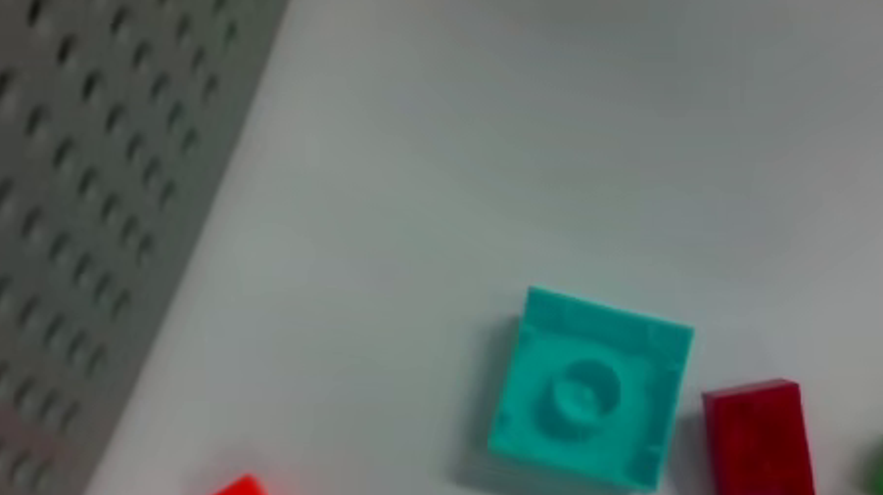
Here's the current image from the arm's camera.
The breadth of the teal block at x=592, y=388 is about 3.1 cm.
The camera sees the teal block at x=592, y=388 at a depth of 22.3 cm.
